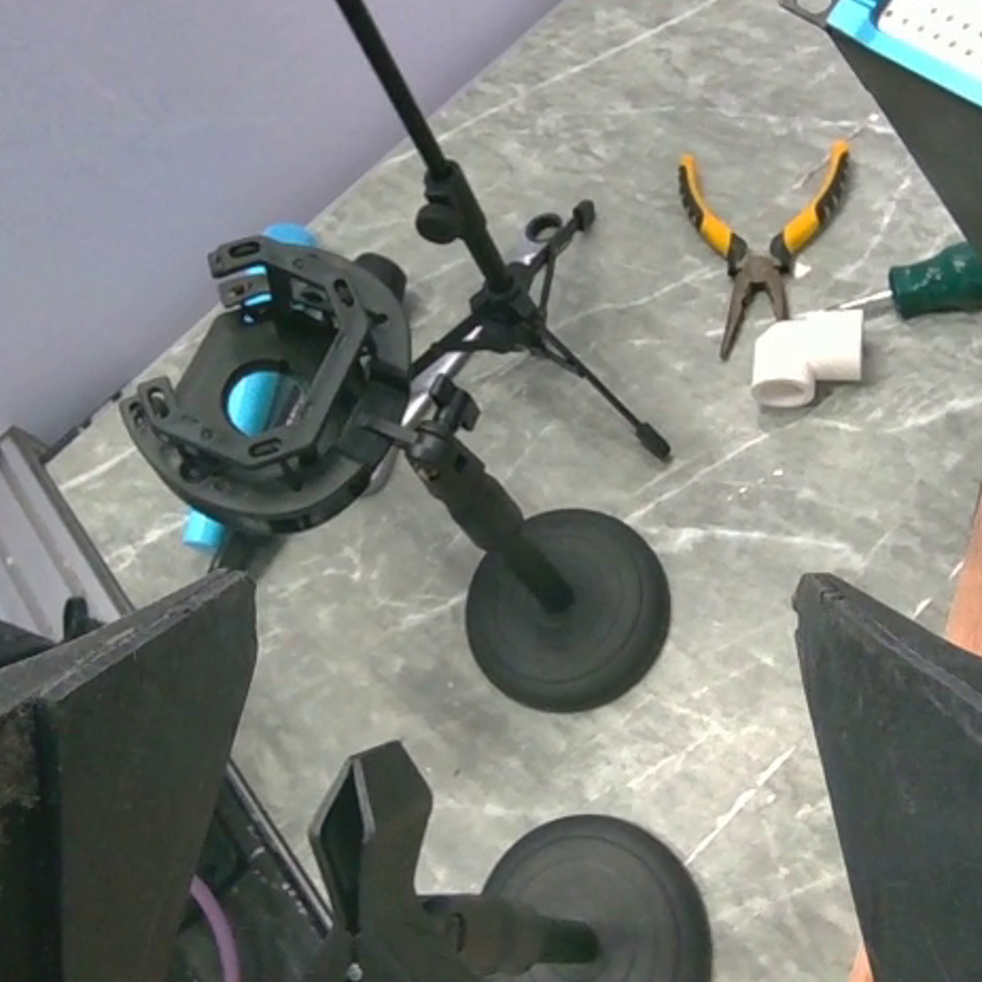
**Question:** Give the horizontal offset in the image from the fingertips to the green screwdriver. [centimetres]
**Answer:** Right: 21.2 cm

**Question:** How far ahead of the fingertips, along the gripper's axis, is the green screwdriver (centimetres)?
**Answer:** 31.6 cm

